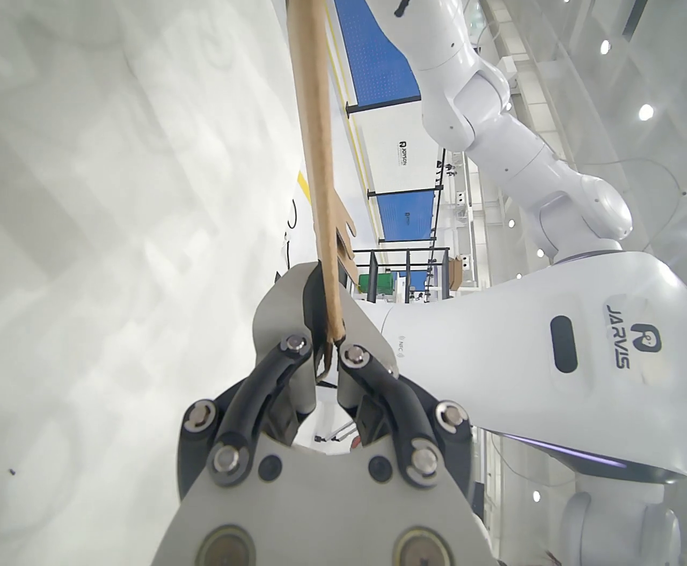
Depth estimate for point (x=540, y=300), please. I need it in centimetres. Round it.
34 cm
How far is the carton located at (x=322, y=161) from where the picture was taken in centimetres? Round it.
7 cm
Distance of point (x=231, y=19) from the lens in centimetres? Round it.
30 cm
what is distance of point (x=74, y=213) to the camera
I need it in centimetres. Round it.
16 cm
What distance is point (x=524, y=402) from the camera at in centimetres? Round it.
31 cm
